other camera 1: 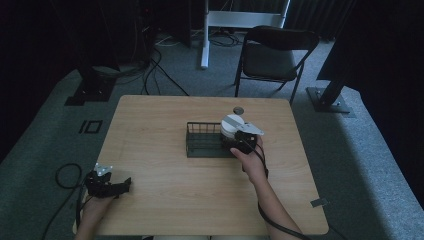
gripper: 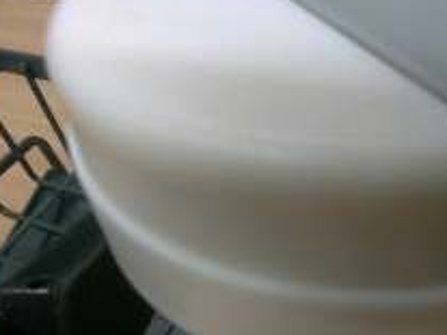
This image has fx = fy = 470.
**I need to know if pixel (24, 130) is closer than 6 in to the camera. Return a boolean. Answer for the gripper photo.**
False

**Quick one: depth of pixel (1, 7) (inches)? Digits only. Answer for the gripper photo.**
19.9

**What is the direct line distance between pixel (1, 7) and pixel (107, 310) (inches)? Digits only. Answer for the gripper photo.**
19.9

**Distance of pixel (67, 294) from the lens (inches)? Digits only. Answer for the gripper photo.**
2.6

